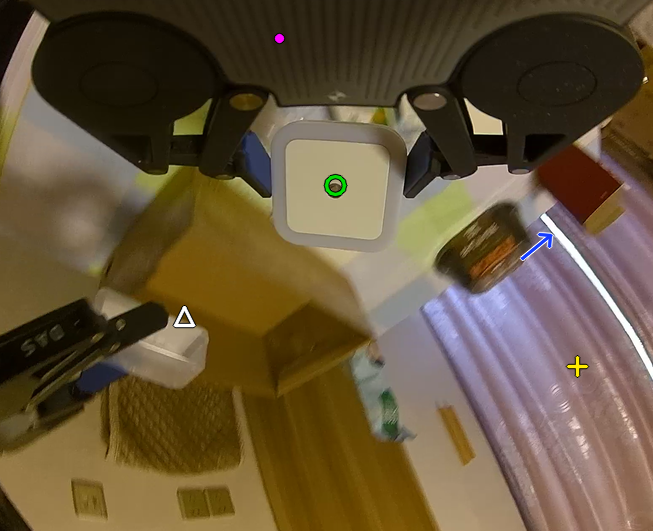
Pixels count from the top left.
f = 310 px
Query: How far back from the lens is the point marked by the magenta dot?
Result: Roughly 44 mm from the viewpoint.
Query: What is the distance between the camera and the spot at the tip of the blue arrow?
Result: 1249 mm, roughly.
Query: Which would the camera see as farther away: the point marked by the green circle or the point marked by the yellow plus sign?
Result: The more distant is the point marked by the yellow plus sign.
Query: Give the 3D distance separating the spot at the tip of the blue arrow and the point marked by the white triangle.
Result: 1554 mm or so.
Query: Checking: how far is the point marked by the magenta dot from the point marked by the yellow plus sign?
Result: Around 1514 mm.
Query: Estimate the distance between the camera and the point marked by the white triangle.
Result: 441 mm or so.
